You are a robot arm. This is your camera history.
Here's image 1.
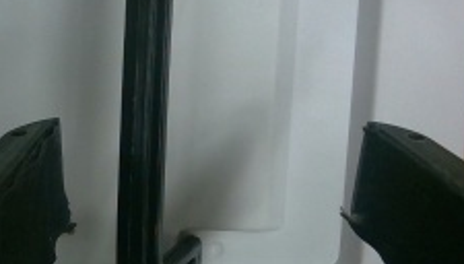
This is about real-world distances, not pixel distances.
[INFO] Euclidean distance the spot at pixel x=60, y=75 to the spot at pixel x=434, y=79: 12 centimeters
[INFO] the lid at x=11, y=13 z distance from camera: 13 centimeters
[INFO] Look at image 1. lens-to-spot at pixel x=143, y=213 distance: 10 centimeters
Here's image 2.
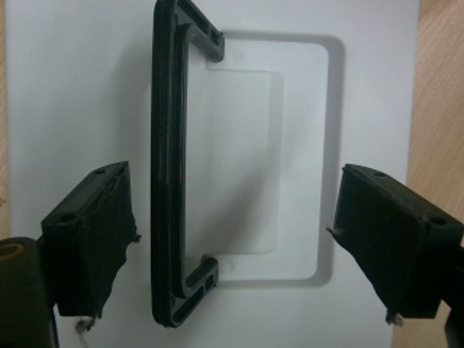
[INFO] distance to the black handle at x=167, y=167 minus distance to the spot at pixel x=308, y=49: -5 centimeters
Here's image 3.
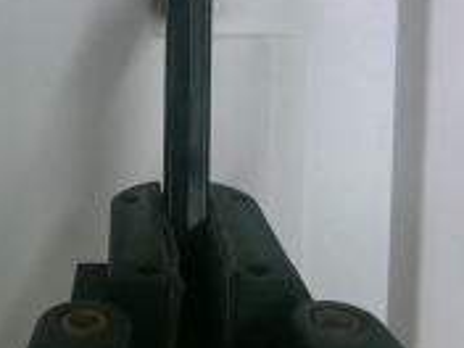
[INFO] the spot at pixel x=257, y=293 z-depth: 8 centimeters
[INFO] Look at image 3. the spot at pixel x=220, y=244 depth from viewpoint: 9 centimeters
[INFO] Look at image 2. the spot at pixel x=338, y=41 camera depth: 15 centimeters
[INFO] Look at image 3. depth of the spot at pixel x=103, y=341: 7 centimeters
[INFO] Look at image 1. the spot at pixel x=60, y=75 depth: 14 centimeters
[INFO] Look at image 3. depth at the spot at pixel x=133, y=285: 8 centimeters
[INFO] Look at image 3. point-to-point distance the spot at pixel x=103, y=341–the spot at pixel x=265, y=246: 3 centimeters
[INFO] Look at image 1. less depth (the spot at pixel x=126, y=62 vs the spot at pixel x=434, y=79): the spot at pixel x=126, y=62
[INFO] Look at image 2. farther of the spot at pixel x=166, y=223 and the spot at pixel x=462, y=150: the spot at pixel x=462, y=150
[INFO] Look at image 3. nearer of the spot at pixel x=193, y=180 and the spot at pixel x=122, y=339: the spot at pixel x=122, y=339
